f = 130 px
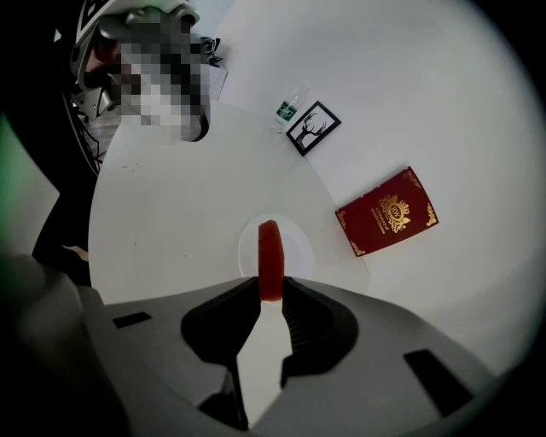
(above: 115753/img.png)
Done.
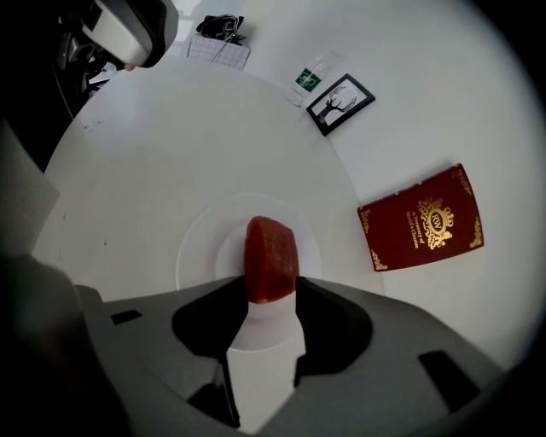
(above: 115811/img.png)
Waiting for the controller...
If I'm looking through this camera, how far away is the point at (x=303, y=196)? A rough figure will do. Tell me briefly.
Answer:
Looks like 195 mm.
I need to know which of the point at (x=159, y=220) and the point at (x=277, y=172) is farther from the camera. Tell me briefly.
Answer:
It would be the point at (x=277, y=172).
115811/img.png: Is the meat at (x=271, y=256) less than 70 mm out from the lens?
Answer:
no
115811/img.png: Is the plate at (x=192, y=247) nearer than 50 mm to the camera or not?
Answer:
no
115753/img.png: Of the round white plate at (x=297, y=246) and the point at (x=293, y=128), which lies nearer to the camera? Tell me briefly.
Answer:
It looks like the round white plate at (x=297, y=246) is nearer.
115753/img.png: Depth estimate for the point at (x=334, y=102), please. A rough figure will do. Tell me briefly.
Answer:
That's 377 mm.
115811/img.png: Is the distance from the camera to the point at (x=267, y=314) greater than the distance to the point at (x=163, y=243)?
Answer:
yes
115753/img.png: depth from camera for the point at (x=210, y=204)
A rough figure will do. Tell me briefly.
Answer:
Looks like 180 mm.
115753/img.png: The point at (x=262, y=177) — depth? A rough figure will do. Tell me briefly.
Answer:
It's about 279 mm away.
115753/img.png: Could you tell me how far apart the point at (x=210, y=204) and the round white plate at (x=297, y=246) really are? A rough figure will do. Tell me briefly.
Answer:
The distance is about 168 mm.
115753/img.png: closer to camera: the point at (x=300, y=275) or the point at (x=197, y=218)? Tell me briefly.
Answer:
Going with the point at (x=197, y=218).
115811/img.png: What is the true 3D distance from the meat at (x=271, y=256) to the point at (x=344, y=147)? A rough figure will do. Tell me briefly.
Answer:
They're about 416 mm apart.
